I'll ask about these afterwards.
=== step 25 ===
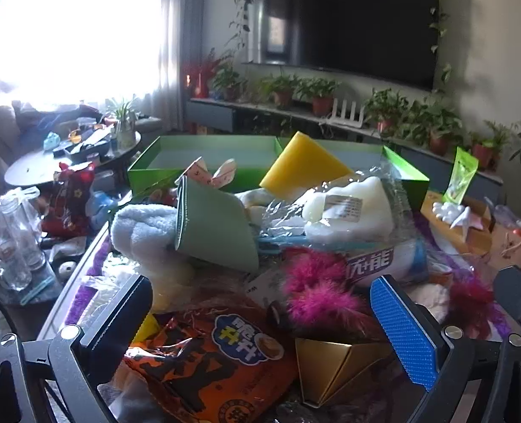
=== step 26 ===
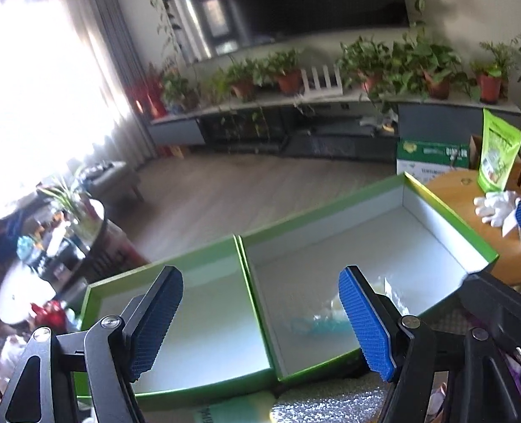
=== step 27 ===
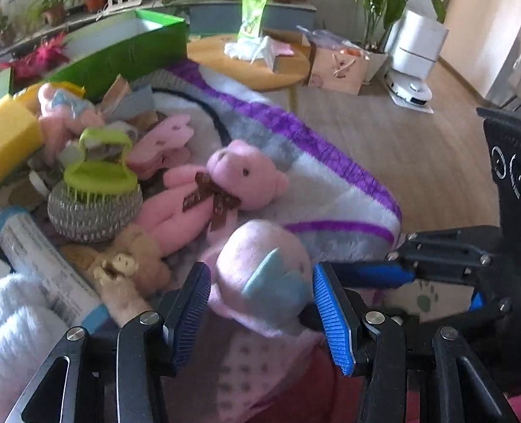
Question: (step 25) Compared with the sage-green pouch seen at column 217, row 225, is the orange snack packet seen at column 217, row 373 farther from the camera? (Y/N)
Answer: N

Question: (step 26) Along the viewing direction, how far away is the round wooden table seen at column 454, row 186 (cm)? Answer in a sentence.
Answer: It's about 54.6cm away.

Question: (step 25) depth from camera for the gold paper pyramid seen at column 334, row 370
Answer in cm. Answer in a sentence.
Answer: It's about 13.4cm away.

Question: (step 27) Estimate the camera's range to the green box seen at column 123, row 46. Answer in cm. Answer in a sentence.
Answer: The green box seen at column 123, row 46 sits about 26.8cm away.

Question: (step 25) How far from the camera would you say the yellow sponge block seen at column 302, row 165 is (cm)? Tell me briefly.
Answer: Approximately 25.3cm.

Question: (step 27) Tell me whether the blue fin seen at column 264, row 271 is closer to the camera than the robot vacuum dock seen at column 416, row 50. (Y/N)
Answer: Y

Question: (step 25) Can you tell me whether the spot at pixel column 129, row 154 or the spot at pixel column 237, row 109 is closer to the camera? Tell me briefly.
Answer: The spot at pixel column 129, row 154, it seems.

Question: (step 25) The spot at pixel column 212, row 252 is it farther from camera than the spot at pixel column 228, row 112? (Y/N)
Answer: N

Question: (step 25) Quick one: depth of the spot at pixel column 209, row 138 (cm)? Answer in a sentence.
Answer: The spot at pixel column 209, row 138 sits about 57.0cm away.

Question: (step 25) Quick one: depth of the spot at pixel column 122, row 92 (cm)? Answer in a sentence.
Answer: It's 220.1cm away.

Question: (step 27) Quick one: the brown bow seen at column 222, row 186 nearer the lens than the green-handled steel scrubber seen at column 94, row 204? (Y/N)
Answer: N

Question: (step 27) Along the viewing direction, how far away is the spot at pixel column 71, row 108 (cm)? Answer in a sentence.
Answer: It's about 16.5cm away.

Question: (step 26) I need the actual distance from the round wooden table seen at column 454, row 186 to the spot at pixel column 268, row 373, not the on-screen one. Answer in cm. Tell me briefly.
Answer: Looks like 64.2cm.

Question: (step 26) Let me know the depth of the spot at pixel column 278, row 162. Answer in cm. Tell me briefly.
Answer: Approximately 174.0cm.

